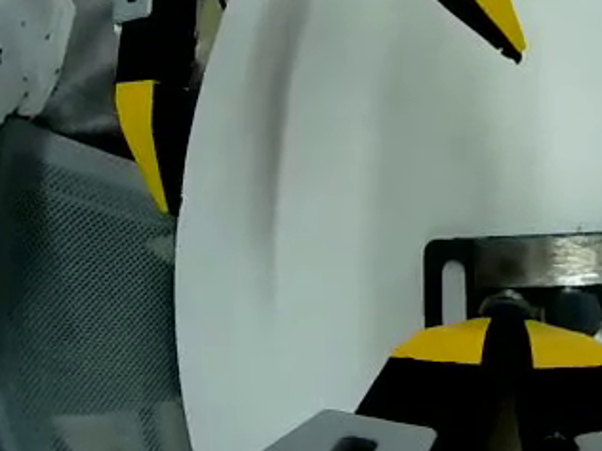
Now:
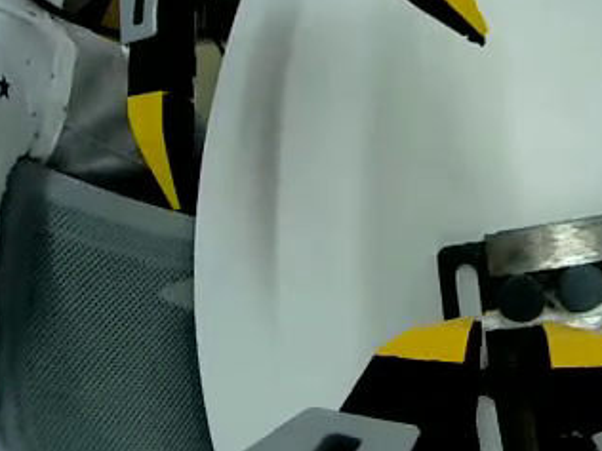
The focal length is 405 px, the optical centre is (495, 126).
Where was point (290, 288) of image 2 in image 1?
[281, 267]
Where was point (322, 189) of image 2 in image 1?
[321, 168]
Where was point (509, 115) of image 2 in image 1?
[524, 106]
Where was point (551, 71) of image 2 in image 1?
[574, 62]
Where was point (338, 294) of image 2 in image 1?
[328, 279]
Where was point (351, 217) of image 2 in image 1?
[348, 201]
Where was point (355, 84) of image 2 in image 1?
[363, 58]
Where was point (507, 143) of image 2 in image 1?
[519, 137]
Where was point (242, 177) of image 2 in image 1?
[241, 148]
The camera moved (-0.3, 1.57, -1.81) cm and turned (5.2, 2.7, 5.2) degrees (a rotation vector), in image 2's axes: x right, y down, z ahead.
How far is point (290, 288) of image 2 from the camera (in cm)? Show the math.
Same point in image 1: (281, 267)
Lens distortion: too large to triangulate
Estimated depth ≈ 21.1 cm
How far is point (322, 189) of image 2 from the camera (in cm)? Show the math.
Same point in image 1: (321, 168)
Lens distortion: too large to triangulate
Estimated depth ≈ 23.8 cm
